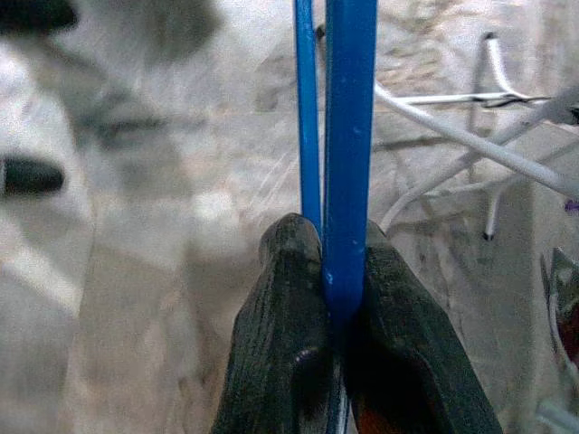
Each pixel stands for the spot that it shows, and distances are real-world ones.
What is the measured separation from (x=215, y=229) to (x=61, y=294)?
12.20 inches

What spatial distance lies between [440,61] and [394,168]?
0.301 m

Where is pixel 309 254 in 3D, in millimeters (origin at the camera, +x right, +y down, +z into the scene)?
(4, 8, 72)

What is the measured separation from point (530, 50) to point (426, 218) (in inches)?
22.96

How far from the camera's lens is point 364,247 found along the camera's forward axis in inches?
2.50

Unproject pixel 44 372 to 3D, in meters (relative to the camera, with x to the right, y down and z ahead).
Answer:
(-0.467, 0.306, 0.695)

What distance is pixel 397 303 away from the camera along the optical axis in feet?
0.198

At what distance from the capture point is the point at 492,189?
101.5 centimetres

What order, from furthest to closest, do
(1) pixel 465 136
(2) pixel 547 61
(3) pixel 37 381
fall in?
(2) pixel 547 61 > (3) pixel 37 381 > (1) pixel 465 136

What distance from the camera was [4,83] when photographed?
0.607 metres

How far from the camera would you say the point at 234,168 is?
771 millimetres

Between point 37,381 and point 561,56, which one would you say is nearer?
point 37,381

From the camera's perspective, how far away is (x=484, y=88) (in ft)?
3.215

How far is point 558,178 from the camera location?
460 mm

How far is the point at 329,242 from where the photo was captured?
63 millimetres

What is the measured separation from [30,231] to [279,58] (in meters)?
0.584

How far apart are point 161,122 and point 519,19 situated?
999mm

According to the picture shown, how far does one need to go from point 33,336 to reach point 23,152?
0.339 meters

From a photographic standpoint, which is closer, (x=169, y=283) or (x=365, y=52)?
(x=365, y=52)

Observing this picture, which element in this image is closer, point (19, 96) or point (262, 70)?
point (19, 96)

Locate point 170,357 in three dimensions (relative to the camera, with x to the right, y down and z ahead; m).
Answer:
(-0.256, 0.312, 0.785)

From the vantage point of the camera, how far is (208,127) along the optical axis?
0.742 meters

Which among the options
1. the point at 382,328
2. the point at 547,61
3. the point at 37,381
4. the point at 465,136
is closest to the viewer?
the point at 382,328
